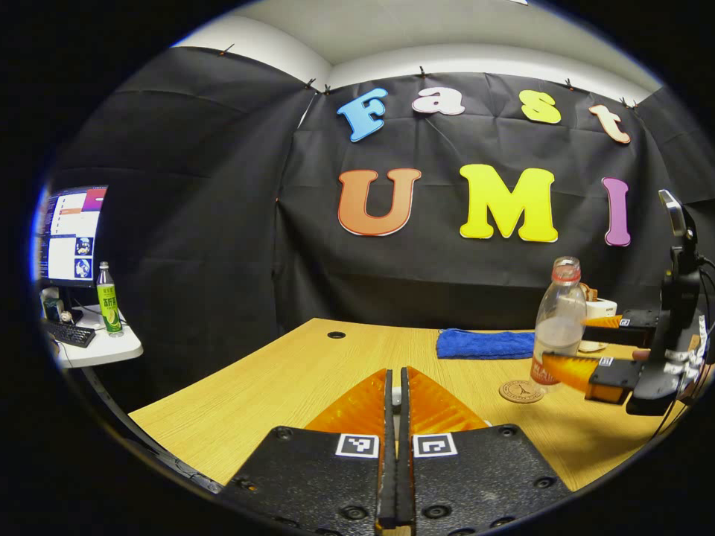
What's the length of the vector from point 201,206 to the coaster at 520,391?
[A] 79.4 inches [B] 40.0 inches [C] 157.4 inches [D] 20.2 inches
[B] 40.0 inches
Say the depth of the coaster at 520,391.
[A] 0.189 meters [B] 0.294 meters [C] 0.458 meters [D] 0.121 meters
[B] 0.294 meters
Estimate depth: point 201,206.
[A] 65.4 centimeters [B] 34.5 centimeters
[A] 65.4 centimeters
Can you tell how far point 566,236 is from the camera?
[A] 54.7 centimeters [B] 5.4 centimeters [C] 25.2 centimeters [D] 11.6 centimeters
[A] 54.7 centimeters
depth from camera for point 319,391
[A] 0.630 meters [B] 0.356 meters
[B] 0.356 meters
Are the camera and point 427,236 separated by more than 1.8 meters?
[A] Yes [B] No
[B] No
